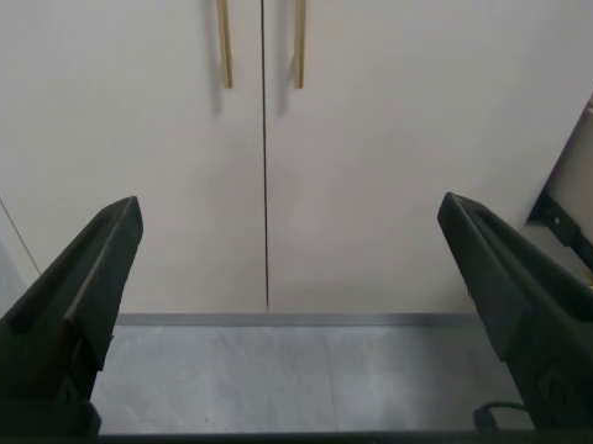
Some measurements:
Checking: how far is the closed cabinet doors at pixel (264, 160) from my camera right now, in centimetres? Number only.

55.9

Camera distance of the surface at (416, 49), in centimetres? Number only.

47.6

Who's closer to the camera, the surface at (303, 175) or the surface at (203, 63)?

surface at (203, 63)

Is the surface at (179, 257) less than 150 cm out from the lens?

yes

